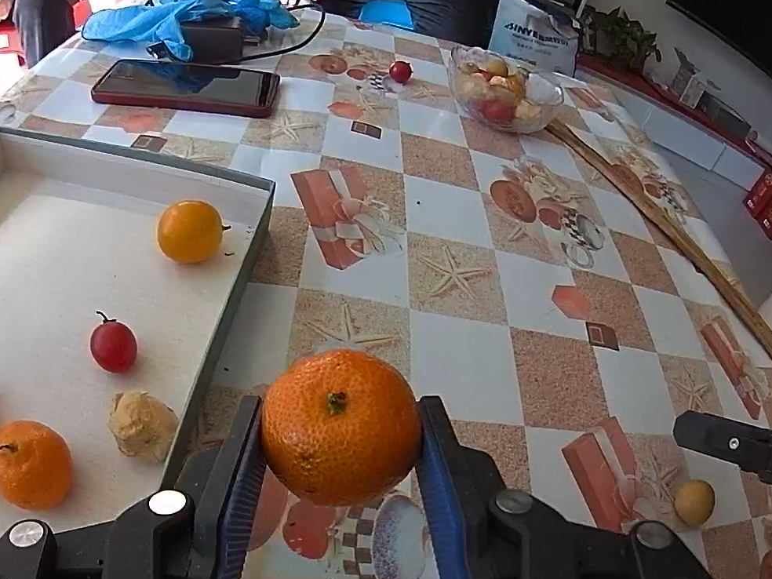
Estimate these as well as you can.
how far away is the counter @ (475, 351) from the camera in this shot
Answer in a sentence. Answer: The depth is 259 mm.
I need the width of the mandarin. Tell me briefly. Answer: About 36 mm.
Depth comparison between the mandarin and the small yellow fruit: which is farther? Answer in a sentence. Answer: The small yellow fruit is the farther one.
